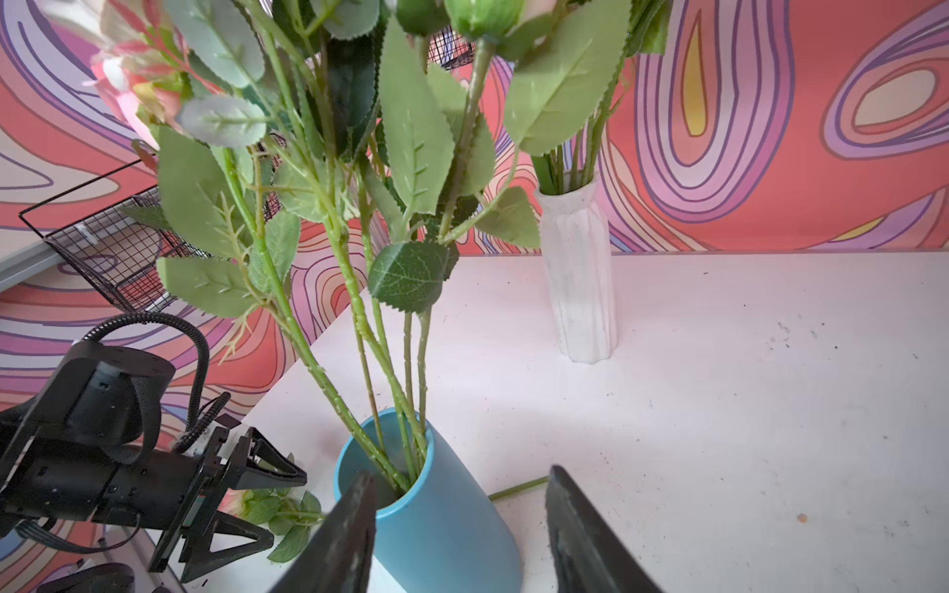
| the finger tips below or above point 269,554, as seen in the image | above |
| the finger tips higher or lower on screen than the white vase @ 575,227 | lower |
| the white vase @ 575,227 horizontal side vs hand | right |
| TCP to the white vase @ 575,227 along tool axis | 304 millimeters |
